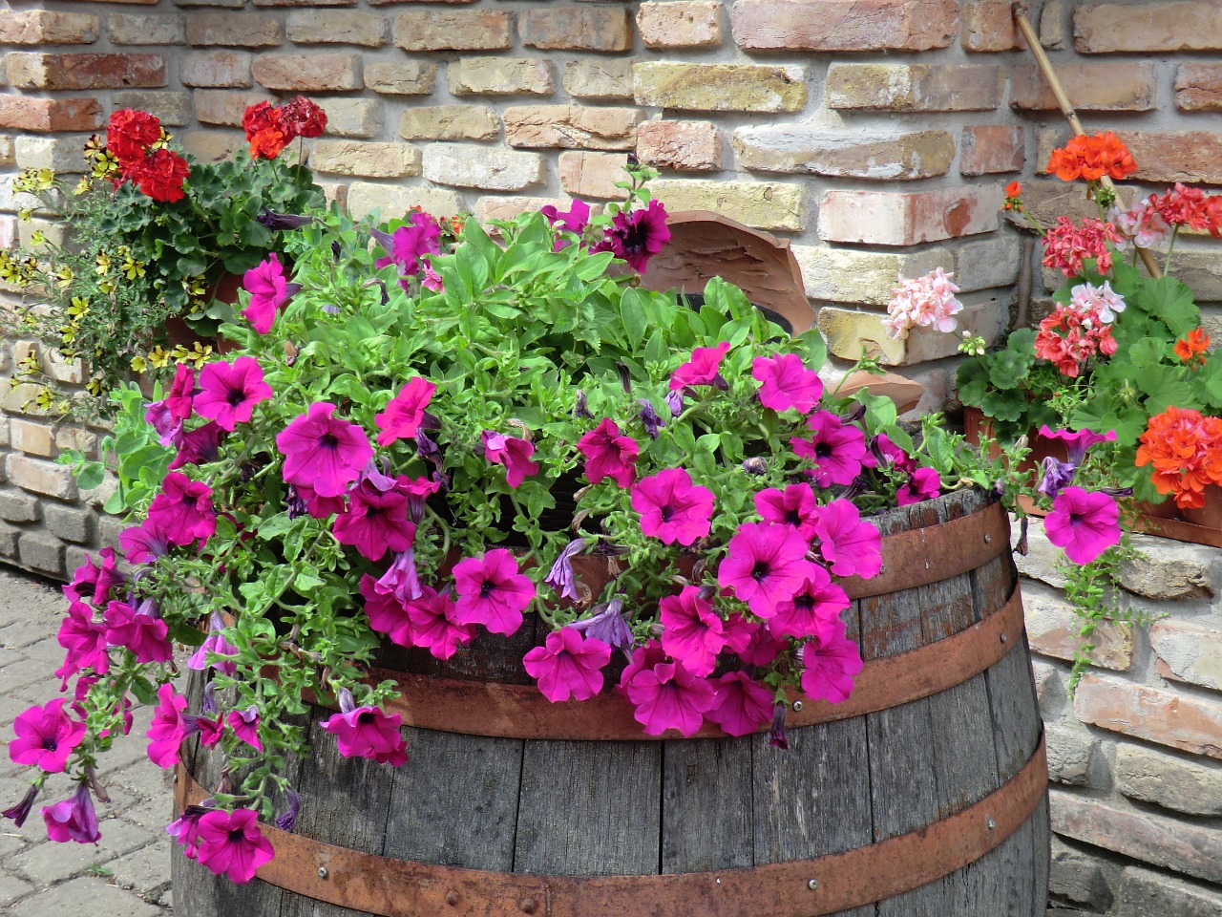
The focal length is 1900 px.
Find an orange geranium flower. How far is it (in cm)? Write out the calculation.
Location: (1092, 158)
Edge pixels: (1048, 161), (1131, 157)
Apparent size = sqrt((1131 - 1048)**2 + (161 - 157)**2) = 83 px
True size ~ 9.8 cm
Depth = focal length * true size / apparent size = 1900 * 9.8 / 83 = 224.3 cm
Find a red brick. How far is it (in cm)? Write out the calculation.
Location: (907, 214)
Edge pixels: (819, 222), (995, 209)
Apparent size = sqrt((995 - 819)**2 + (222 - 209)**2) = 176 px
True size ~ 21.5 cm
Depth = focal length * true size / apparent size = 1900 * 21.5 / 176 = 232.1 cm
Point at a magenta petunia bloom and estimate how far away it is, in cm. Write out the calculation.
Location: (765, 565)
Edge pixels: (741, 598), (793, 528)
Apparent size = sqrt((793 - 741)**2 + (598 - 528)**2) = 87 px
True size ~ 6.7 cm
Depth = focal length * true size / apparent size = 1900 * 6.7 / 87 = 146.3 cm
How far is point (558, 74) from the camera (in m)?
2.667
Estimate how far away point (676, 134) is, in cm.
243.6
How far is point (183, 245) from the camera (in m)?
2.557
